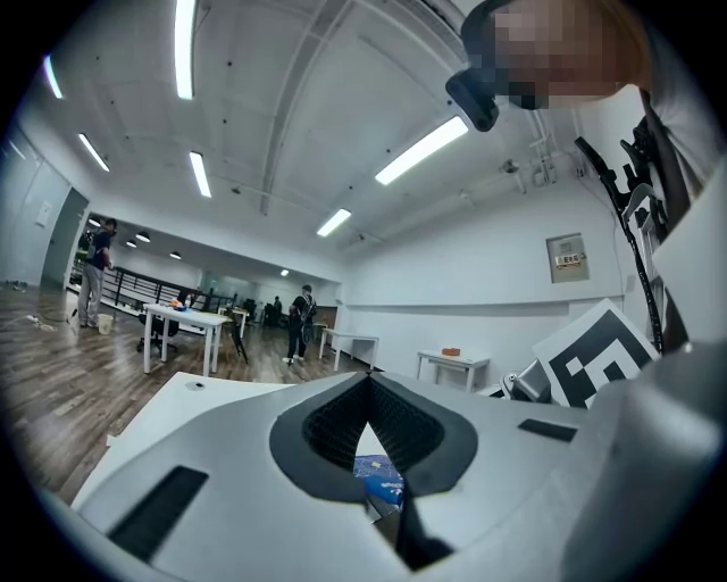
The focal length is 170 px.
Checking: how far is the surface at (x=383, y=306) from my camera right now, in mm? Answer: 3732 millimeters
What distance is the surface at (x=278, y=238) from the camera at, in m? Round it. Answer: 4.12 meters
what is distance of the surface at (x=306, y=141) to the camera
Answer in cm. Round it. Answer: 202 centimeters
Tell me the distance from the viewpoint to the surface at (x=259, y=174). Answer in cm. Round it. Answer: 273 centimeters
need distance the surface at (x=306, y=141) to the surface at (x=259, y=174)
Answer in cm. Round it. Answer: 142 centimeters
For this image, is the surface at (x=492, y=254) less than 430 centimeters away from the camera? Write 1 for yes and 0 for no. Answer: 1
